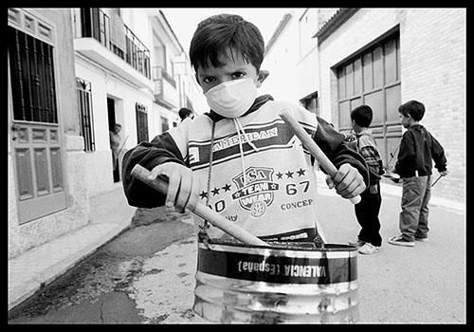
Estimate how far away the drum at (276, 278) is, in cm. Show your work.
Edge pixels: (195, 282), (358, 284)
Actual size ≈ 29.9 cm
Size in the image = √((358 − 195)² + (284 − 282)²) = 163 px
Focal length ≈ 390 px
Depth = focal length × actual size ÷ size in the image = 390 × 29.9 ÷ 163 = 71.5 cm
